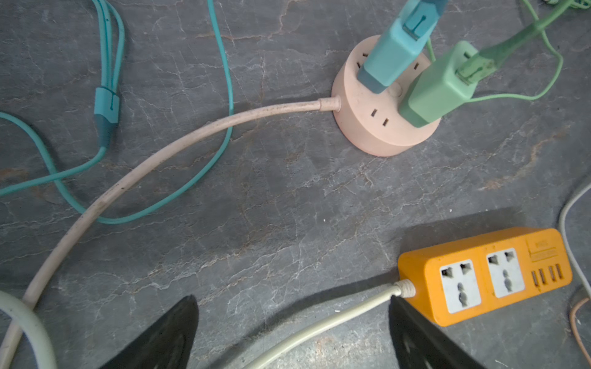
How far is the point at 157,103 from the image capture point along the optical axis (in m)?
0.170

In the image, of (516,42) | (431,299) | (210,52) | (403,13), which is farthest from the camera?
(210,52)

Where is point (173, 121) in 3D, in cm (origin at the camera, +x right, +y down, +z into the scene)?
(-10.0, -5.1, 17.1)

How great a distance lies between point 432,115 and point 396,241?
0.107 metres

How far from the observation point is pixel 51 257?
0.435 feet

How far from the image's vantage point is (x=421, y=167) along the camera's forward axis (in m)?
0.213

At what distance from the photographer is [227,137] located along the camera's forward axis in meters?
0.174

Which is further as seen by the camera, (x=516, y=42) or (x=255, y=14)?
(x=255, y=14)

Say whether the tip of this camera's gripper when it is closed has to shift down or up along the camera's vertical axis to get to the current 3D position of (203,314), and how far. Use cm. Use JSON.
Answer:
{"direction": "down", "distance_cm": 3.9}

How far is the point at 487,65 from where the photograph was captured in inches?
4.91

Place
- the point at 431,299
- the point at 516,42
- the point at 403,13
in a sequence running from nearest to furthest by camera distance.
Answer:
the point at 516,42
the point at 403,13
the point at 431,299

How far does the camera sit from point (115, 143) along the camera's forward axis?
0.160 metres

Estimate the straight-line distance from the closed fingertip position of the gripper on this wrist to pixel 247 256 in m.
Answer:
0.082

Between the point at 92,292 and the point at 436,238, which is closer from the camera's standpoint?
the point at 92,292

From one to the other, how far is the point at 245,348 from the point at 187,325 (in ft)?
0.314

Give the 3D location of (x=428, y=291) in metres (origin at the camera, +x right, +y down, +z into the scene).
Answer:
(0.106, 0.076, 0.161)

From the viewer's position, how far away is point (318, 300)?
174mm

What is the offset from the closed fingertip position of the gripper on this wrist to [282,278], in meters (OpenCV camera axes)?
(-0.008, 0.019, 0.076)

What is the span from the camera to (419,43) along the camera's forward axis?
0.448 ft

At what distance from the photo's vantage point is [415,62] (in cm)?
19.4

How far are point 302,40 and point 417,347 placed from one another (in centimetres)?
23.5

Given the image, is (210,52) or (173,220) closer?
(173,220)

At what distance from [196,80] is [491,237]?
0.304 meters

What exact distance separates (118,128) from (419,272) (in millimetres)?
263

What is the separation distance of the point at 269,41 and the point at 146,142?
14.0 centimetres

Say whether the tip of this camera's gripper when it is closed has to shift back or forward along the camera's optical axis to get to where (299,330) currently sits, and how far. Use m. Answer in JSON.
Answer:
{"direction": "forward", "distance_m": 0.058}

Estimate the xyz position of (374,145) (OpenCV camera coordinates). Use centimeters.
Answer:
(7.3, -3.5, 18.6)
